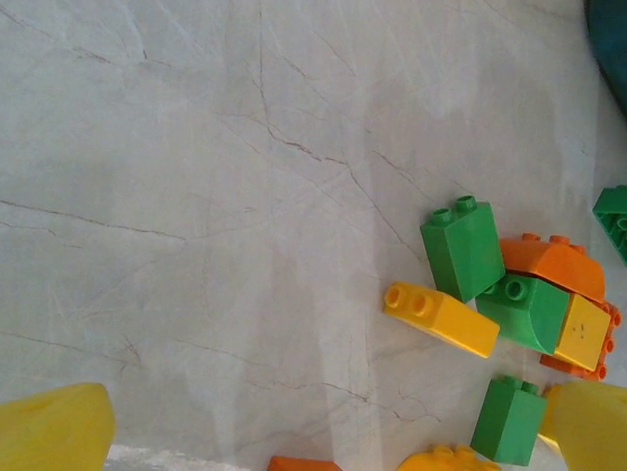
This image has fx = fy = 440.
**Split the photo with one vertical cut so the square yellow brick seen at column 587, row 321 and the smaller yellow brick seen at column 431, row 310 land in different parts: is the square yellow brick seen at column 587, row 321 in the left or right part?**
Right

**To slide the smaller yellow brick seen at column 431, row 310 toward the square yellow brick seen at column 587, row 321, which way should I push it, left or right, from the camera's view?**
Right

**From the camera's view, to which side is the gripper displaced from the small green brick seen at column 459, row 233, left or right?**
Left

**Should someone behind the camera, looking the same way, grab the small green brick seen at column 459, row 233 with their right or left hand to avoid reaching across their body?**
Right

